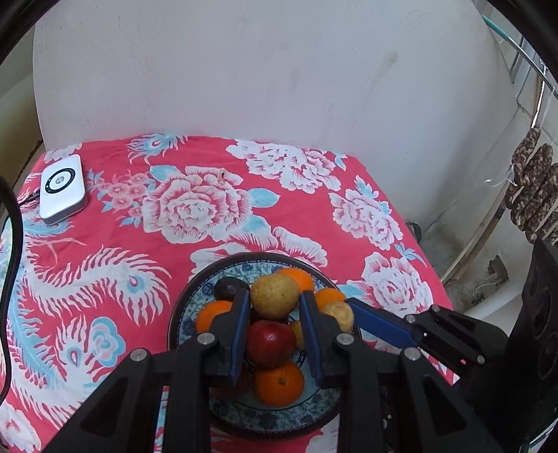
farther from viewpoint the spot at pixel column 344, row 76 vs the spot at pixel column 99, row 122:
spot at pixel column 344, row 76
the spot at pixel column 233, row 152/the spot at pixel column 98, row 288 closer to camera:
spot at pixel column 98, row 288
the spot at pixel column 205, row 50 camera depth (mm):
196
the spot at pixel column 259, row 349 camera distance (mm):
110
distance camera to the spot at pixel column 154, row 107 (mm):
229
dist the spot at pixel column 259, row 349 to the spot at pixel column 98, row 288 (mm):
132
